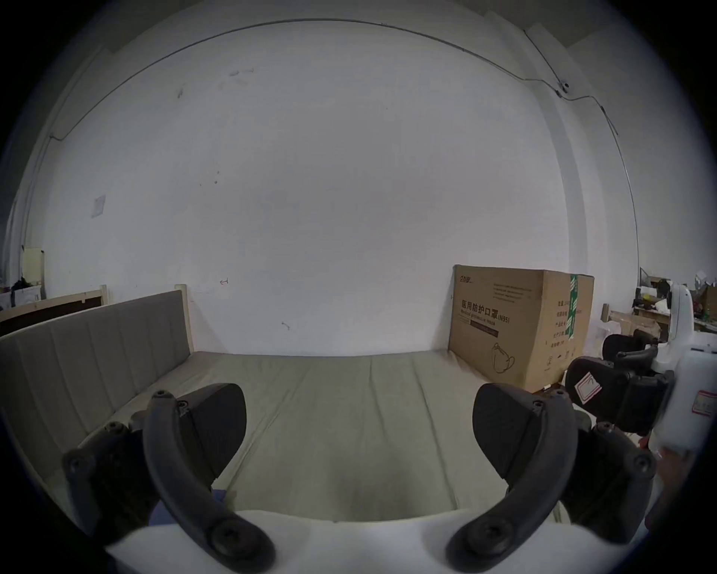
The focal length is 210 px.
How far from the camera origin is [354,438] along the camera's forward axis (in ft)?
1.646

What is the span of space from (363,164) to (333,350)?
1013 mm

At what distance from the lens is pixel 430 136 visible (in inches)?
40.97

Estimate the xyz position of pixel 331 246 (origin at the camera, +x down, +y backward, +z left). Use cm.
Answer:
(-21.0, -104.5, 13.7)

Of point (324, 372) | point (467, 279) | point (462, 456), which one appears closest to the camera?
point (462, 456)

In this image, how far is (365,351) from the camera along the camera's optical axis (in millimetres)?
1124

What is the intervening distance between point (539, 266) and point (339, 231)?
1494mm

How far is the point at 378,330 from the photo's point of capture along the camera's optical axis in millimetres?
1124

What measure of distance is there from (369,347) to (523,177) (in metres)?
1.658

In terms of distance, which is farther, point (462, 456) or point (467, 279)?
point (467, 279)

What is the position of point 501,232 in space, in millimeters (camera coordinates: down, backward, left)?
(-365, -1169, -943)

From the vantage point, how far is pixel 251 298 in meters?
1.011

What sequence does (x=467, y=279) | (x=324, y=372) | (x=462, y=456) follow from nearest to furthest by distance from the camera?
(x=462, y=456) < (x=324, y=372) < (x=467, y=279)

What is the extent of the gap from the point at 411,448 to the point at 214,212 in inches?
52.45

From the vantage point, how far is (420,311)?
1.151 meters

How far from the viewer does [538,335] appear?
57.6cm

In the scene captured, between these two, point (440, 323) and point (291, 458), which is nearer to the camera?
point (291, 458)

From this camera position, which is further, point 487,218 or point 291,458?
point 487,218

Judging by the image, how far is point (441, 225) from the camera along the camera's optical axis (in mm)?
1116

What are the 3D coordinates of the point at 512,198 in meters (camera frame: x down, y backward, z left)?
(-0.629, -1.151, -1.076)

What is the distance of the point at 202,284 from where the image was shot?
3.148 ft

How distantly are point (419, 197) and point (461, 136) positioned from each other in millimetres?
597

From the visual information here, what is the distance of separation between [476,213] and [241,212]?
1351 mm
